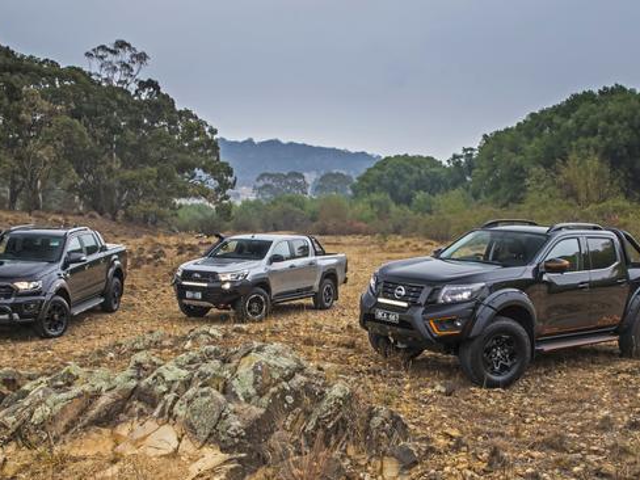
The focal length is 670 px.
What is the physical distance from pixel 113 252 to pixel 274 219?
59007 millimetres

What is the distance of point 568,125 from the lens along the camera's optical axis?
189ft

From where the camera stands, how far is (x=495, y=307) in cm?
739

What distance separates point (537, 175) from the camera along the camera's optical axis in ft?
173

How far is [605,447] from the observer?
18.7ft

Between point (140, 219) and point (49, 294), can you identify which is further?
point (140, 219)

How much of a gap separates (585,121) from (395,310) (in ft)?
176

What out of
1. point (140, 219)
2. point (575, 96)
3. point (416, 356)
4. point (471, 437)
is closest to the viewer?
point (471, 437)

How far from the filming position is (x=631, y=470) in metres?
5.20

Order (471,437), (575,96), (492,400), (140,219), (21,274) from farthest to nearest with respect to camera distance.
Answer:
(575,96) → (140,219) → (21,274) → (492,400) → (471,437)

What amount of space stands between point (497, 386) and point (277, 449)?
124 inches

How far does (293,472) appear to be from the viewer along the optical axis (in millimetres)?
4855

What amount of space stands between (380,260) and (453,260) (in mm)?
21634

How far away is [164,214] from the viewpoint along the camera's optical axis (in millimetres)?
52531

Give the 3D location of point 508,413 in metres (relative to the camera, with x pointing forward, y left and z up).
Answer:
(6.60, -1.82, -1.69)

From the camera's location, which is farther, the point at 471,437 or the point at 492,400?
the point at 492,400

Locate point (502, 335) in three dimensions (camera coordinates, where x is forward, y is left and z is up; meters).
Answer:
(7.49, -2.01, -1.05)

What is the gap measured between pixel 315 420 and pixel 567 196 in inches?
1751

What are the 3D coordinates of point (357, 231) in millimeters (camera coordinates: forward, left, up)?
(60901, -3356, 770)

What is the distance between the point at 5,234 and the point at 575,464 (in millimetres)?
10092

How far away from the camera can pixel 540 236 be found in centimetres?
846

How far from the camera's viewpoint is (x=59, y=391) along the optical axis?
20.7 feet

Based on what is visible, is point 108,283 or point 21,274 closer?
point 21,274
